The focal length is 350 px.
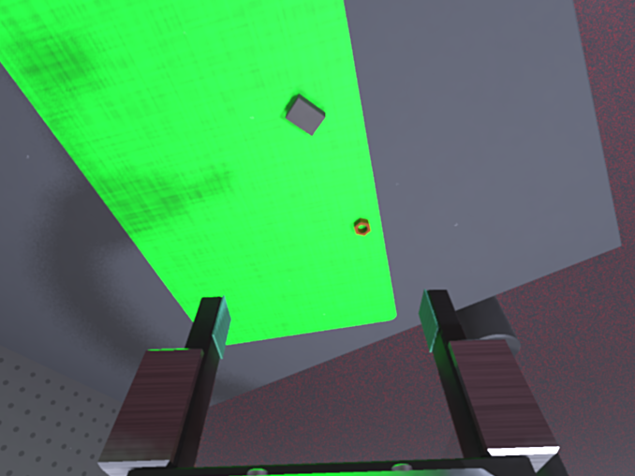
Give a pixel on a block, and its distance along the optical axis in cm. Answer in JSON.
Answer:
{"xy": [305, 114], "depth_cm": 33.4}

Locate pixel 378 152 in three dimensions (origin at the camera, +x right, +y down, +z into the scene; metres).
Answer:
(0.067, -0.093, 0.373)

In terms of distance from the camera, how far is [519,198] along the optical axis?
1.334 ft

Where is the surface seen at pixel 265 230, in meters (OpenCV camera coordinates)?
(-0.066, -0.009, 0.441)

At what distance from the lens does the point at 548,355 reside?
6.088ft

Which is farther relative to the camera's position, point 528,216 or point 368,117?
point 528,216

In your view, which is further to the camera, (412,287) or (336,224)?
(412,287)

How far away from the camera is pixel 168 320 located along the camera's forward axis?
0.555m

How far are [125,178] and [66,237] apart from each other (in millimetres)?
135

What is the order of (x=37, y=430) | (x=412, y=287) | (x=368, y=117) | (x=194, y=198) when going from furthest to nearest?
(x=37, y=430), (x=412, y=287), (x=194, y=198), (x=368, y=117)

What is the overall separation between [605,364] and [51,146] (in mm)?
2570

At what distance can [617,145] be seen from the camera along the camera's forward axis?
111.7 cm

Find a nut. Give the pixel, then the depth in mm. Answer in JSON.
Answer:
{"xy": [360, 223], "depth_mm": 419}

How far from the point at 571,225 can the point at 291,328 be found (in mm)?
420

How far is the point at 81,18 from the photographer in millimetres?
301

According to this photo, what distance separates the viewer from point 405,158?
378 millimetres

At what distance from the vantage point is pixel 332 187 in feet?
1.316

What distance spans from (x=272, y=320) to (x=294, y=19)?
413mm

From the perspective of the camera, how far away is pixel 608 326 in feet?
5.569
